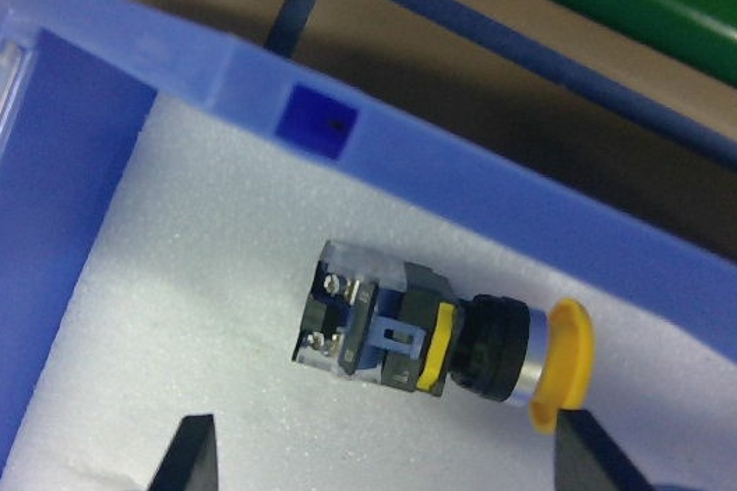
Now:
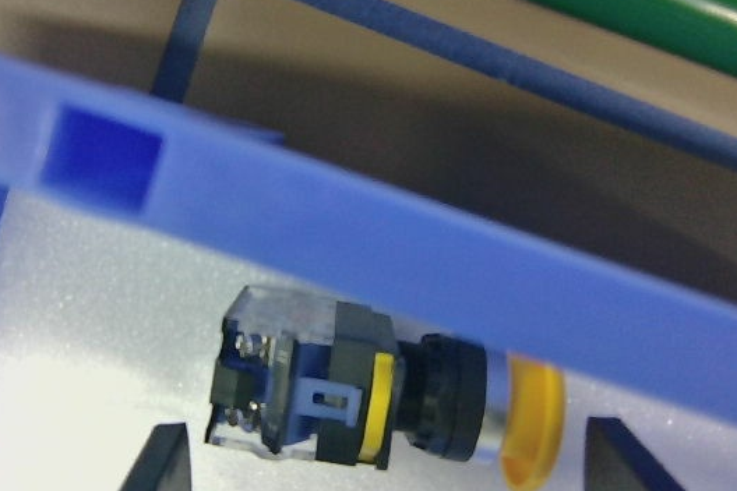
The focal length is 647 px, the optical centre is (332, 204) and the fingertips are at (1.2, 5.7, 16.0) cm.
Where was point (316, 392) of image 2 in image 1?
[387, 329]
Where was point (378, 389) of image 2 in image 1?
[440, 331]
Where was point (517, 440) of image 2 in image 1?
[548, 387]
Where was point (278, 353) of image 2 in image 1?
[360, 294]
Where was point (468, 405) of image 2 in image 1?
[511, 354]
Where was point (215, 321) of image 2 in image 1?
[300, 267]
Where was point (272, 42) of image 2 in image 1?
[365, 33]
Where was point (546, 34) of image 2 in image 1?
[606, 49]
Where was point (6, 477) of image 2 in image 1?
[108, 380]
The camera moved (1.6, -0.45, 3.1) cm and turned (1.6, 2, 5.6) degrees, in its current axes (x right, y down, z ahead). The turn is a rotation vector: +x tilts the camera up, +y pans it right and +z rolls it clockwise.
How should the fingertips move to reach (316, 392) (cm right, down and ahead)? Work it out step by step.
In image 1: (387, 329)
Lens distortion: small
With the camera's turn undone = (387, 329) rotated by (-1.6, -2, -5.6) degrees = (377, 343)
Disparity in x = 377 − 316 = 61 px
Pixels from centre = 377 − 332 = 45 px
Depth = (focal length × move right − pixels from centre × move ahead) / disparity = (647 × 1.6 − 45 × 3.1) / 61 = (1035.2 − 139.5) / 61 = 895.7 / 61 = 14.7 cm
Right of the camera = (x − centre x) × depth / focal length = (316 − 332) × 14.7 / 647 = -0.4 cm
Down from the camera = (y − centre y) × depth / focal length = (392 − 204) × 14.7 / 647 = 4.3 cm
From the fingertips = (right, down, depth) − fingertips = (-0.4, 4.3, 14.7) − (1.2, 5.7, 16.0) = (-1.6, -1.4, -1.3) cm
Would closing now pinch that exact spot? maybe
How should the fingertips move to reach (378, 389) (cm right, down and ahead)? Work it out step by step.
In image 1: (440, 331)
Lens distortion: small
With the camera's turn undone = (440, 331) rotated by (-1.6, -2, -5.6) degrees = (430, 339)
Disparity in x = 430 − 378 = 52 px
Pixels from centre = 430 − 332 = 98 px
Depth = (focal length × move right − pixels from centre × move ahead) / disparity = (647 × 1.6 − 98 × 3.1) / 52 = (1035.2 − 303.8) / 52 = 731.4 / 52 = 14.1 cm
Right of the camera = (x − centre x) × depth / focal length = (378 − 332) × 14.1 / 647 = 1.0 cm
Down from the camera = (y − centre y) × depth / focal length = (389 − 204) × 14.1 / 647 = 4.0 cm
From the fingertips = (right, down, depth) − fingertips = (1.0, 4.0, 14.1) − (1.2, 5.7, 16.0) = (-0.2, -1.7, -1.9) cm
Would closing now pinch that exact spot? no
